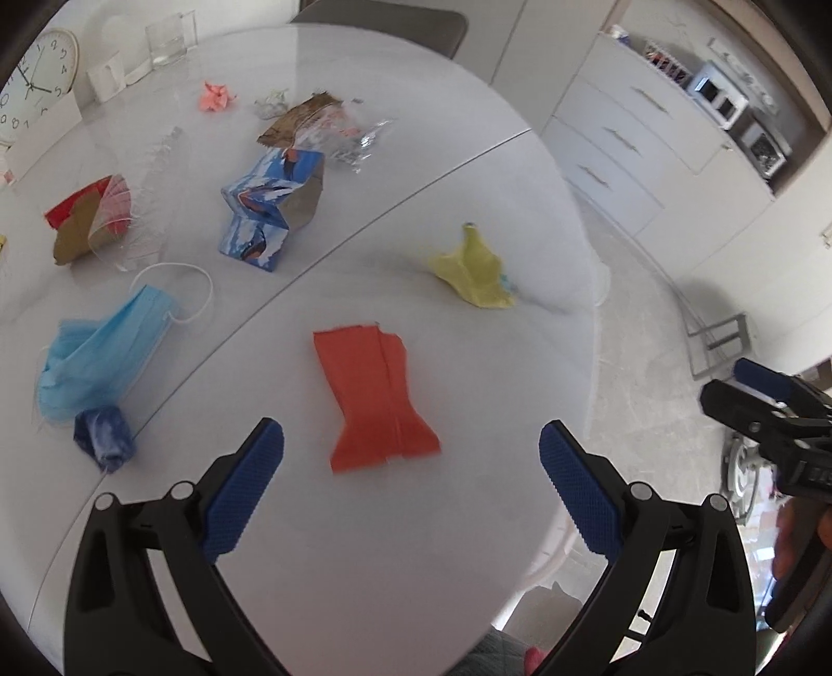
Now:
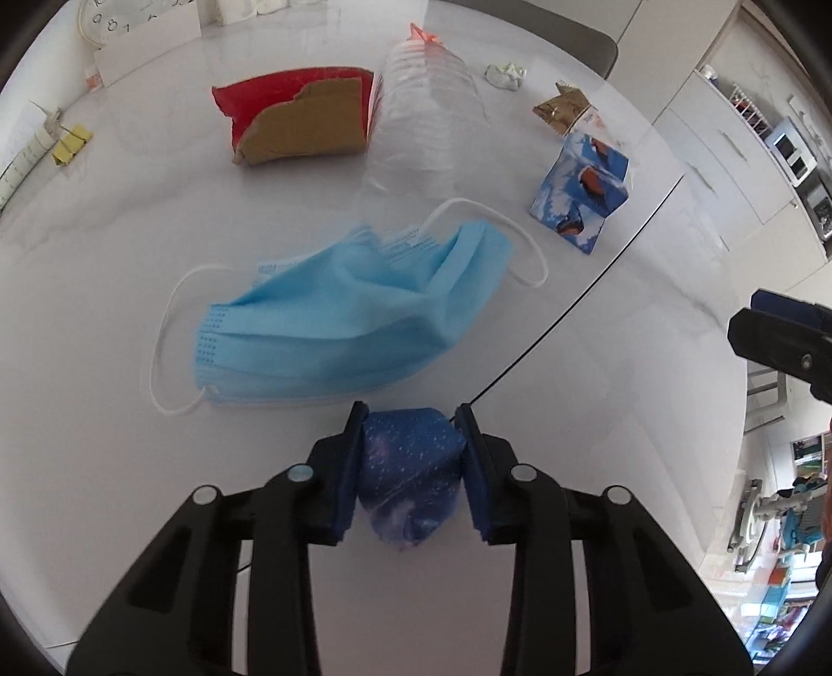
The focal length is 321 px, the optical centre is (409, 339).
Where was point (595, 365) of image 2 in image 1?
[248, 380]
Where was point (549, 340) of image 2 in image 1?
[204, 364]
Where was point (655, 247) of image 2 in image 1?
[391, 230]
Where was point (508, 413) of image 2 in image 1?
[168, 424]
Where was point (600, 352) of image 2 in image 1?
[258, 368]
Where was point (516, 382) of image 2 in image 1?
[174, 401]
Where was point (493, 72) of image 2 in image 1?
[259, 106]
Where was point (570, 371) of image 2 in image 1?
[220, 388]
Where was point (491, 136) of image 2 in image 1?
[223, 181]
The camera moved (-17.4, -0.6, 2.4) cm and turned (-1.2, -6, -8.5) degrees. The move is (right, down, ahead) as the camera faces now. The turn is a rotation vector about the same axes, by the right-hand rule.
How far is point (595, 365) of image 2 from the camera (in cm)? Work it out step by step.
Match in image 1: (248, 380)
Lens distortion: too large to triangulate
Estimated depth ≈ 14.9 cm
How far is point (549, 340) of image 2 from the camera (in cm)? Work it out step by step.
Match in image 1: (204, 364)
Lens distortion: too large to triangulate
Estimated depth ≈ 14.9 cm
